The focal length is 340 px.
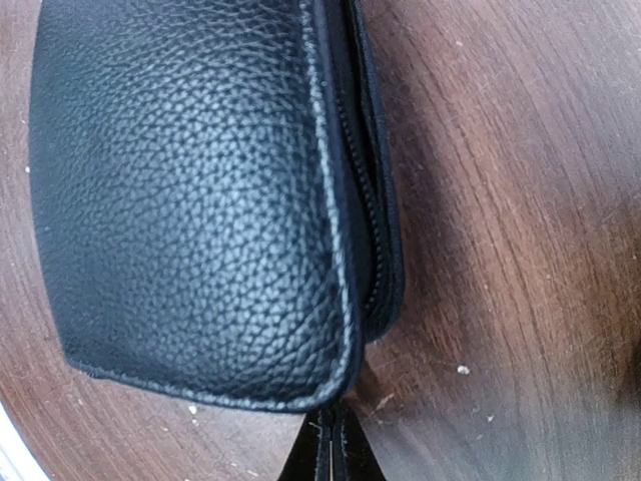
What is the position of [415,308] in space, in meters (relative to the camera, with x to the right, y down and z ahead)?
(0.024, 0.018, 0.087)

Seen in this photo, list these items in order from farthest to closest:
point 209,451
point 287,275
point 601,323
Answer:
1. point 209,451
2. point 601,323
3. point 287,275

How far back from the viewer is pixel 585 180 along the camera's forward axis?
0.075 meters

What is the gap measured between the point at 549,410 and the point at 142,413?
0.484 ft

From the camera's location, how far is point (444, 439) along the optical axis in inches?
3.54

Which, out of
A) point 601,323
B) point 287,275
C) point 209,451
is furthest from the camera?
point 209,451

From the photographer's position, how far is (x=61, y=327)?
0.255 ft

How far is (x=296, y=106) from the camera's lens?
2.15 inches

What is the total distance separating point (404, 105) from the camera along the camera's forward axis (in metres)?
0.081

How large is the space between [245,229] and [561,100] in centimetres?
8.9

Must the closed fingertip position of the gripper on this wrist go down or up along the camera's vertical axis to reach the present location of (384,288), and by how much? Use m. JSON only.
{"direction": "up", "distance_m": 0.043}

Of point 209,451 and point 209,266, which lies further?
point 209,451

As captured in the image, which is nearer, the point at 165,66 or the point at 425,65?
the point at 165,66

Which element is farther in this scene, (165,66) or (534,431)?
(534,431)

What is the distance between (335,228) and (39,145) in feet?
0.301

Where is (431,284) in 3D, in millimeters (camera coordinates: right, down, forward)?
(28, 12, 86)

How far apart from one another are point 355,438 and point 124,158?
0.083 meters

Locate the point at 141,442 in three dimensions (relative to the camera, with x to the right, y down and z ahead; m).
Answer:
(-0.078, 0.087, 0.112)

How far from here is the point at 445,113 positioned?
8.0cm

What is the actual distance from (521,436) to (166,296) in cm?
11.3

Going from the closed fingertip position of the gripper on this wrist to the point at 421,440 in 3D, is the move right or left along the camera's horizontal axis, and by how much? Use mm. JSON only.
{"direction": "right", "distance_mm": 28}

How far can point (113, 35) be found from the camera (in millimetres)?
63

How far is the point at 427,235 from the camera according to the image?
0.084m

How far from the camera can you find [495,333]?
84mm

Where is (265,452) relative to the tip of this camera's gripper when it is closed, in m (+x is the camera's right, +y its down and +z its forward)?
(-0.022, 0.020, 0.009)

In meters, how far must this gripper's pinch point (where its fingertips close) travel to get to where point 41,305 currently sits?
0.133
